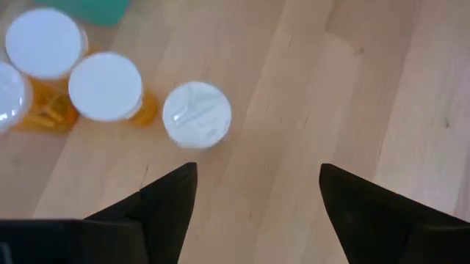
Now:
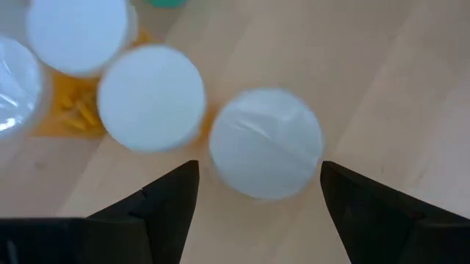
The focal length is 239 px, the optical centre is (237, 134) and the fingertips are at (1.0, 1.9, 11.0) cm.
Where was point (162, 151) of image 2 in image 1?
[117, 120]
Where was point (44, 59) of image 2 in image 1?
[22, 69]
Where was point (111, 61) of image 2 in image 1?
[74, 66]
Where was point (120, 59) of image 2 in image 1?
[79, 65]
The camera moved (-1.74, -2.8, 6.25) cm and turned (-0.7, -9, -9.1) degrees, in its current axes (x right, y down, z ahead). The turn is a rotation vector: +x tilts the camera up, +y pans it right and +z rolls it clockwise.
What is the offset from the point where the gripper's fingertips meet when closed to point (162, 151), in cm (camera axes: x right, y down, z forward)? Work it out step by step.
Same point in image 1: (117, 120)
Lens distortion: small
Corrected for the turn = (117, 120) rotated by (0.7, 9, 9.1) degrees = (164, 103)
Shift in y = 103 - 151 = -48 px
Pixels from centre = 103 - 134 = -31 px
Depth = (focal length · move down - pixels from centre · move ahead) / shift = (239 · (-2.8) - (-31) · 6.25) / (-48) = (-669.2 - (-193.75)) / (-48) = -475.45 / (-48) = 9.9 cm
Right of the camera = (x - centre x) · depth / focal length = (162 - 237) · 9.9 / 239 = -3.1 cm
Down from the camera = (y - centre y) · depth / focal length = (151 - 134) · 9.9 / 239 = 0.7 cm
Offset = (right, down, depth) - fingertips = (-3.1, 0.7, 9.9) - (1.0, 1.9, 11.0) = (-4.1, -1.2, -1.1) cm
Would closing now pinch that exact spot? maybe
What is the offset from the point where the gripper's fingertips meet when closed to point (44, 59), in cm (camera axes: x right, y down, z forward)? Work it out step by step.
Same point in image 1: (22, 69)
Lens distortion: small
Corrected for the turn = (22, 69) rotated by (0.7, 9, 9.1) degrees = (92, 46)
Shift in x = 92 - 44 = 48 px
Pixels from centre = 92 - 237 = -145 px
Depth = (focal length · move right - pixels from centre · move ahead) / shift = (239 · (-1.74) - (-145) · 6.25) / 48 = (-415.86 - (-906.25)) / 48 = 490.39 / 48 = 10.2 cm
Right of the camera ≈ -8.4 cm
Down from the camera ≈ -3.2 cm
Offset = (right, down, depth) - fingertips = (-8.4, -3.2, 10.2) - (1.0, 1.9, 11.0) = (-9.4, -5.1, -0.8) cm
Would closing now pinch that exact spot? no
